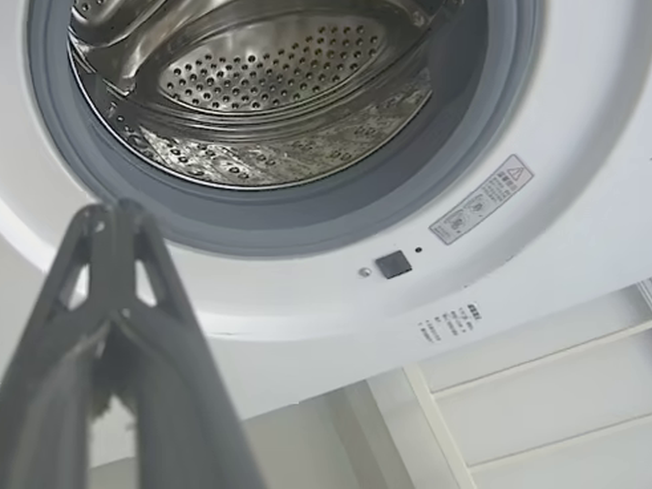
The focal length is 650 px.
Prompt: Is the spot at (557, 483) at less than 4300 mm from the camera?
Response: yes

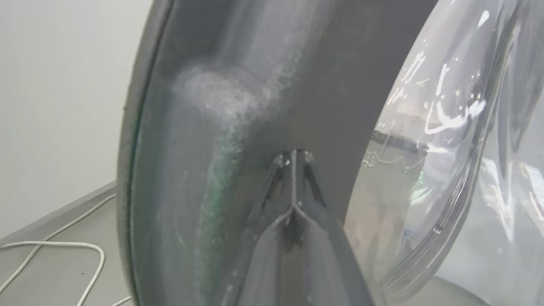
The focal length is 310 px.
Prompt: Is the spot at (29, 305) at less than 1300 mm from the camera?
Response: yes

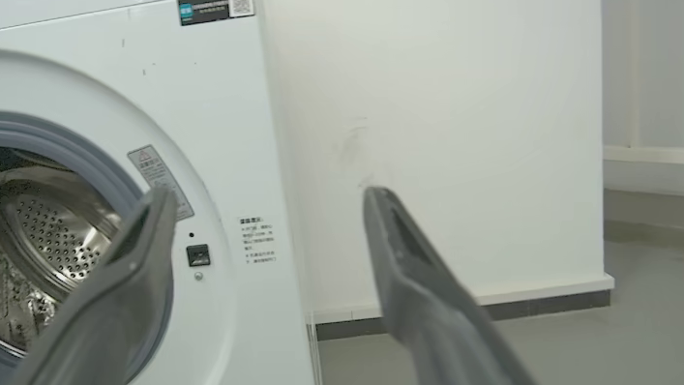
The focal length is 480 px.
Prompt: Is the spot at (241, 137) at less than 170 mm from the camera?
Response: no

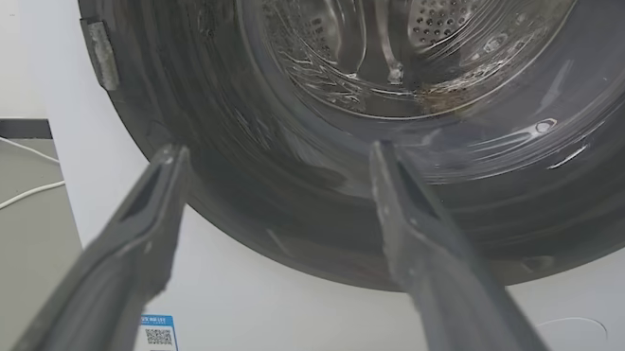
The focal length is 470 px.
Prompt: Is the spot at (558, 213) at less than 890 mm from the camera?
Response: yes

